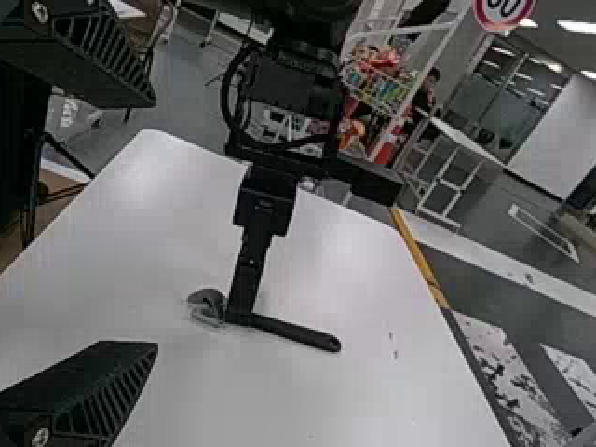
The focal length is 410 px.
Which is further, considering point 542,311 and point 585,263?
point 585,263

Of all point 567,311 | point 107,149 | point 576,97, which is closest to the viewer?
point 107,149

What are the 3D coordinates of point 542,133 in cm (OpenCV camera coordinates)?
(360.5, -133.3, 584.0)

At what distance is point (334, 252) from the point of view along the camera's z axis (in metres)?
0.71

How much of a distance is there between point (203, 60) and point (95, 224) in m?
4.92

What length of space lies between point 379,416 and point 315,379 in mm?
80

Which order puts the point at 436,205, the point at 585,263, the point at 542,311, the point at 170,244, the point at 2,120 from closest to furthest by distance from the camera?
the point at 170,244 < the point at 2,120 < the point at 542,311 < the point at 436,205 < the point at 585,263

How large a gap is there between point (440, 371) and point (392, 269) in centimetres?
23.7

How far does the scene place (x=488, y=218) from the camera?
15.733ft

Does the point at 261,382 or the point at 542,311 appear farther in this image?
the point at 542,311

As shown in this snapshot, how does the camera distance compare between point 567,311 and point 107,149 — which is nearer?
point 107,149

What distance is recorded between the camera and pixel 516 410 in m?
1.80

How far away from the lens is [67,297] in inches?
15.34

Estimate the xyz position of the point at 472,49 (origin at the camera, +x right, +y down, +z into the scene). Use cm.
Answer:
(237.7, -238.2, 543.5)

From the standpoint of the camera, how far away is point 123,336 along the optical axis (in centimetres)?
38.0

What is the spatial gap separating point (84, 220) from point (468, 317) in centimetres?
237.2

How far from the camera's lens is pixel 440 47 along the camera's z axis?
3.821 feet

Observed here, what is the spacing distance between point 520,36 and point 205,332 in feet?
21.12

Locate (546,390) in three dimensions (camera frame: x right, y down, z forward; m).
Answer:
(1.314, 0.882, 2.099)

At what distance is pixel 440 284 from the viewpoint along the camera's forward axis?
8.621ft

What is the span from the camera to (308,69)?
0.33 m

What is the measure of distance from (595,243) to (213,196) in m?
7.25

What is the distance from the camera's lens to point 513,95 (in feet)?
18.51
